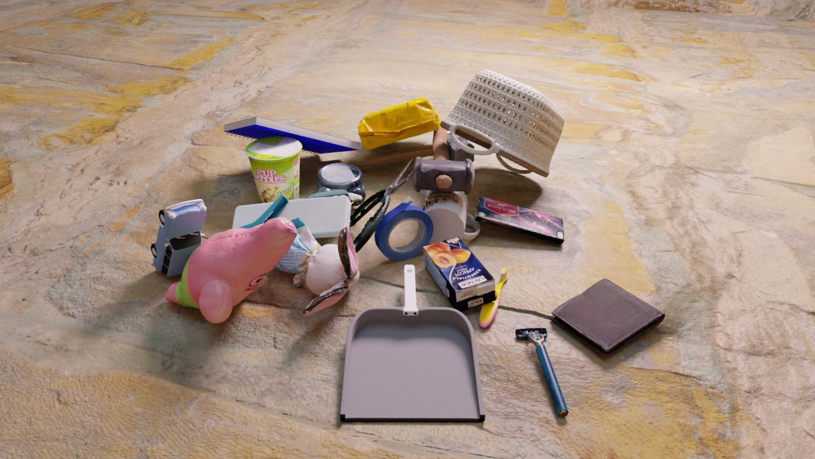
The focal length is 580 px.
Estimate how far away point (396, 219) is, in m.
0.898
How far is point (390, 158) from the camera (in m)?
1.167
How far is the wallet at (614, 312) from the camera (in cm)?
79.8
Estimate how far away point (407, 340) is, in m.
0.741
